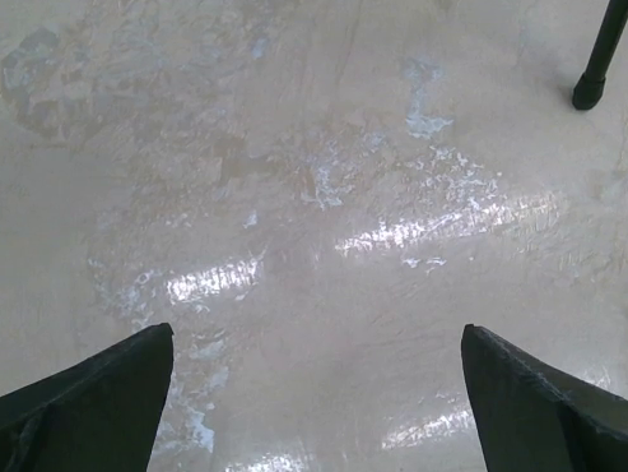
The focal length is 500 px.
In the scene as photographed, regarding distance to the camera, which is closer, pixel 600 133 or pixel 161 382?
pixel 161 382

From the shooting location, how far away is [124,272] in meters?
0.326

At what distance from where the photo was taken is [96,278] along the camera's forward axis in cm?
32.5

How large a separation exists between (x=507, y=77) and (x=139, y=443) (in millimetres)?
329

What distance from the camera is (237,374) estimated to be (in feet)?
1.045

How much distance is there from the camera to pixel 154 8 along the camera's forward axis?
34.8 cm

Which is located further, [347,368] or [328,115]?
[328,115]

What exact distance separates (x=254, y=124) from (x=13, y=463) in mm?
284

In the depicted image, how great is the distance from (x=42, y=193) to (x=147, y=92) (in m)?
0.094

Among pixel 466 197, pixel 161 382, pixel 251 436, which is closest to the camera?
pixel 161 382

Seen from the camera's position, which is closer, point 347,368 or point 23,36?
point 347,368

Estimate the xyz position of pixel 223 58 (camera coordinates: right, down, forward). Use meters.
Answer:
(-0.061, -0.121, 0.344)

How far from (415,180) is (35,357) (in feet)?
0.888

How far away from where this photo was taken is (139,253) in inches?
12.88

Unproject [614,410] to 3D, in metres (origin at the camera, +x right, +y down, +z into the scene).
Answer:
(0.051, 0.029, 0.079)

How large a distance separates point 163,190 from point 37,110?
0.099 m

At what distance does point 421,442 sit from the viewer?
1.030ft

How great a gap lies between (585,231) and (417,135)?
13.4cm

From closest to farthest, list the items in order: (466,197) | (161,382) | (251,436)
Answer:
(161,382) → (251,436) → (466,197)

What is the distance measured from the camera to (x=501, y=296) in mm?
326

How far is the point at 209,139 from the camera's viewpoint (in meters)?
0.337

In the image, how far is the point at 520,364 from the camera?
0.104 meters

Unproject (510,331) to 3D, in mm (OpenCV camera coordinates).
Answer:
(132, 64, 323)
